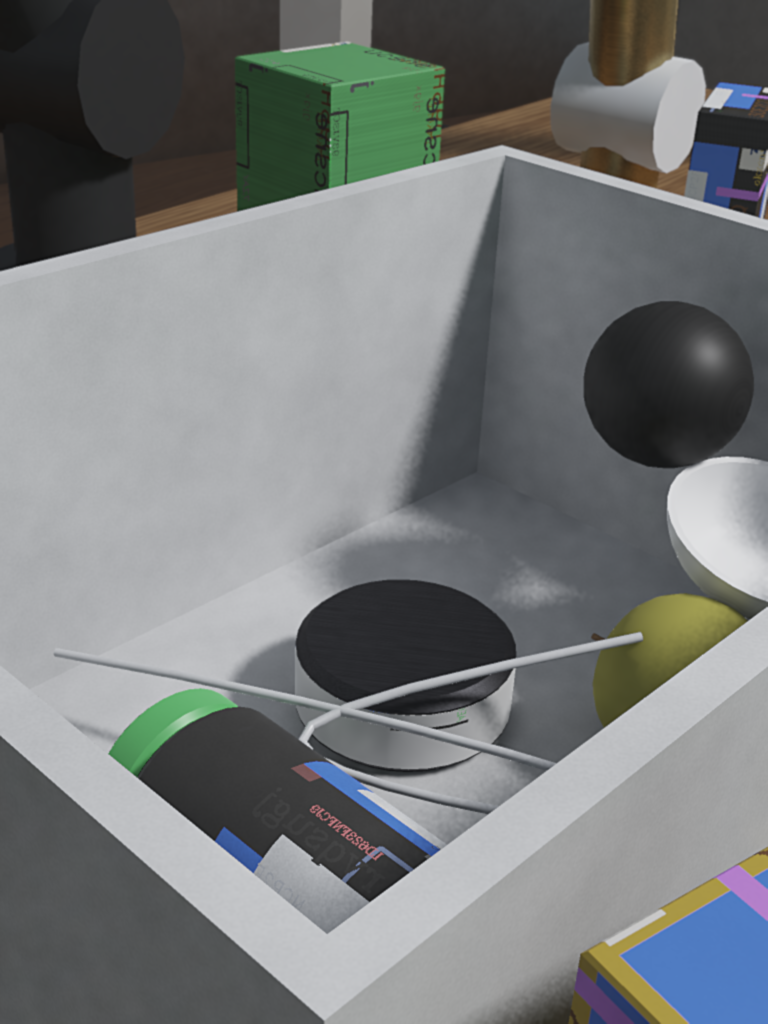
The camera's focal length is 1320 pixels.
How far away does the point at column 22, row 439 sit from the point where this was shot? Answer: Roughly 18.6 inches
What distance separates the can at column 397, row 653 from the camera? Answer: Roughly 19.5 inches
Please give distance of the can at column 397, row 653 from the ball at column 668, row 384. Answer: Roughly 5.6 inches
Work out how far the ball at column 668, row 384 is from the camera's viewpoint. Answer: Roughly 19.5 inches
